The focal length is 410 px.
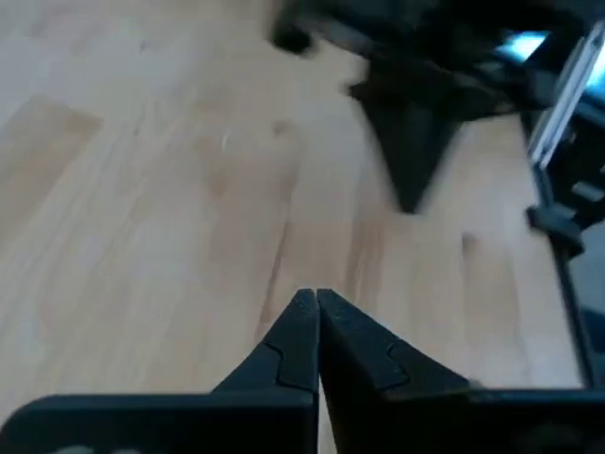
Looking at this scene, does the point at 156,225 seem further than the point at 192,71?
No

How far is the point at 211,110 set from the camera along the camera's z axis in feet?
1.005

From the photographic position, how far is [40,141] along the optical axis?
0.781 feet

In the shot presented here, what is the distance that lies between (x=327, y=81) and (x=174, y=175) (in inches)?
7.51

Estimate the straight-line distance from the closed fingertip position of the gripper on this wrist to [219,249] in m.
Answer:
0.143

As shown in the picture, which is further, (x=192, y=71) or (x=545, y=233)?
(x=545, y=233)

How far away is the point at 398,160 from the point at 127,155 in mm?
168

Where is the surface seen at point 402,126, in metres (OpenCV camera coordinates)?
(0.055, -0.055, 0.229)

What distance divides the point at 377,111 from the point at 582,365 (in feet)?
0.768

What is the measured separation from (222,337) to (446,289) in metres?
0.165

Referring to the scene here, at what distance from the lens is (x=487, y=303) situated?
11.81 inches

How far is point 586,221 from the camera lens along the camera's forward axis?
0.599m

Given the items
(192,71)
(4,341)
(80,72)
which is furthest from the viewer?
(192,71)

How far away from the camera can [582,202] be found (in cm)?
58.2

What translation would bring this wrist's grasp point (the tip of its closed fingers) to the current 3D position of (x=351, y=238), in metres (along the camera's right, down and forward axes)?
(0.031, -0.012, 0.176)

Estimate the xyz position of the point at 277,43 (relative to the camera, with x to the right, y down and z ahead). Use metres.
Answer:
(-0.013, -0.098, 0.217)

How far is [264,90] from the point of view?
1.123 ft

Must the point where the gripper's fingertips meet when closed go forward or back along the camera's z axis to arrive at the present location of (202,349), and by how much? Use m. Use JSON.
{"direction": "forward", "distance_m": 0.096}

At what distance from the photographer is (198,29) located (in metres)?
0.357

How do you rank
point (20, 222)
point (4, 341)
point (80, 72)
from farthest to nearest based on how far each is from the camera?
point (80, 72) > point (20, 222) > point (4, 341)

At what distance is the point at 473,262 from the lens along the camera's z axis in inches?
12.53

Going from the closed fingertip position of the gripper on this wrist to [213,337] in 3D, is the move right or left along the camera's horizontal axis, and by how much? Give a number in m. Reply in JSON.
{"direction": "left", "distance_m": 0.049}

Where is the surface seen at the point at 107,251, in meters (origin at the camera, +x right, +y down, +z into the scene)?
(-0.107, 0.013, 0.216)

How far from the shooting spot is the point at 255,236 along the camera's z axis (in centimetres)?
25.7

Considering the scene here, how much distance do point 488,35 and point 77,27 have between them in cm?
28.9

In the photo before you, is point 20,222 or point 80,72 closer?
point 20,222
